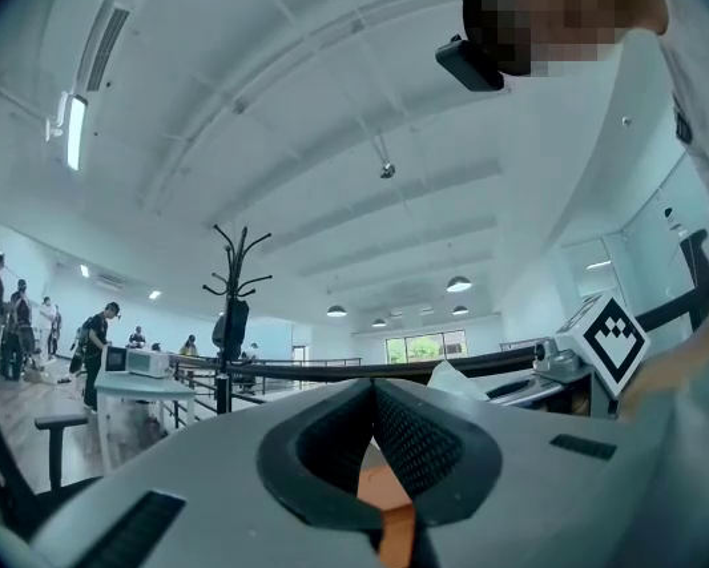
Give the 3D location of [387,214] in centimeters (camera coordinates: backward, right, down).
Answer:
(-423.9, 71.8, -152.7)

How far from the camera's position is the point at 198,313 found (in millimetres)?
5352

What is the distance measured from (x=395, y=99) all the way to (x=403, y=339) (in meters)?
6.641

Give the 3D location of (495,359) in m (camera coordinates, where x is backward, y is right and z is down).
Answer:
(-0.577, 0.484, 0.266)

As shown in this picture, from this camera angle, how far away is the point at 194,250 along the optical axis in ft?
15.283

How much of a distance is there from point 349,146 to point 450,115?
5.057 ft

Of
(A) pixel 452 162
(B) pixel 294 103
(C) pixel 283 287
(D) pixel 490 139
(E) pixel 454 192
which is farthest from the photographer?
(C) pixel 283 287

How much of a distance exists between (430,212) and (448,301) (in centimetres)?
387.7

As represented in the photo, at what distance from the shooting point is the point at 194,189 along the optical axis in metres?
3.074

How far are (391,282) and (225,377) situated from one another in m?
6.137

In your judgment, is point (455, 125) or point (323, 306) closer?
point (455, 125)

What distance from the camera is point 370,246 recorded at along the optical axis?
5394 millimetres

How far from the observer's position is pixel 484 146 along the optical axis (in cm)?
255.1

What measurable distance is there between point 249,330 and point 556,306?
827.7 cm

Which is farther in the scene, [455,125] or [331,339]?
[331,339]

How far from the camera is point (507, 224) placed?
385.6cm

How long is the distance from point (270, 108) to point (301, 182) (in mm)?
1460

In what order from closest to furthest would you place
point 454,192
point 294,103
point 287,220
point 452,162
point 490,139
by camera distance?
point 294,103, point 490,139, point 452,162, point 454,192, point 287,220

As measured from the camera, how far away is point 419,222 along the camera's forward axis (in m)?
4.482

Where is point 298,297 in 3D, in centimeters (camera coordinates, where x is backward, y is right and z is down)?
(-682.1, -192.1, 45.6)

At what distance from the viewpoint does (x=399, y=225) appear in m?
4.570

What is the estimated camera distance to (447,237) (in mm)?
4752

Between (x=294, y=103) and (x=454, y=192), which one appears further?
(x=454, y=192)
